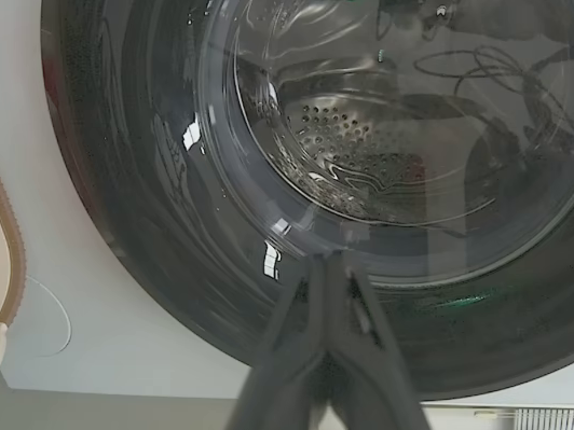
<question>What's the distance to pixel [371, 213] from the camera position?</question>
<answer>40.9 cm.</answer>
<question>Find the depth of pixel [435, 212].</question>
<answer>39.3 cm.</answer>
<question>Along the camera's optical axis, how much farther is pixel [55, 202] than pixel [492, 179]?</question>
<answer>7.8 cm.</answer>
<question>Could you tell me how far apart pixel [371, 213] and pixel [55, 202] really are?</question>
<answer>25.6 cm.</answer>
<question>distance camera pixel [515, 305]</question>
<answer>37.2 cm.</answer>
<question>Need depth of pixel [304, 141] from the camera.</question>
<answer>39.9 cm.</answer>
